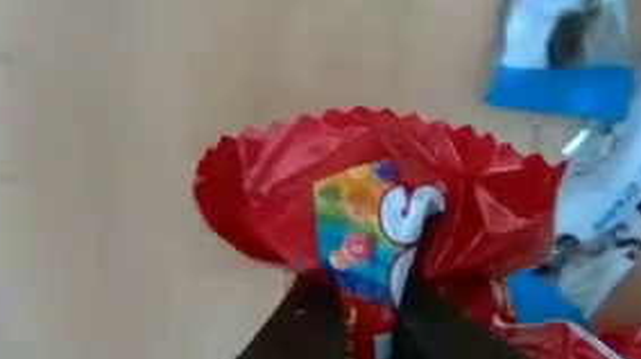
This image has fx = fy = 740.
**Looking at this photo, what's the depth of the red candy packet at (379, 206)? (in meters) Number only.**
0.098

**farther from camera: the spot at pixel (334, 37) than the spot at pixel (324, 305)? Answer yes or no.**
yes

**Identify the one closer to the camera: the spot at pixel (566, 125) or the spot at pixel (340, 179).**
spot at pixel (340, 179)

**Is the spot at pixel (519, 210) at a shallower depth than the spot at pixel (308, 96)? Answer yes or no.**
yes

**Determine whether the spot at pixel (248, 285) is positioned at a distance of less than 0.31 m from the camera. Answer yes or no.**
yes

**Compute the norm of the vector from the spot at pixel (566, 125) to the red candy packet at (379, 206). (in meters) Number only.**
0.090

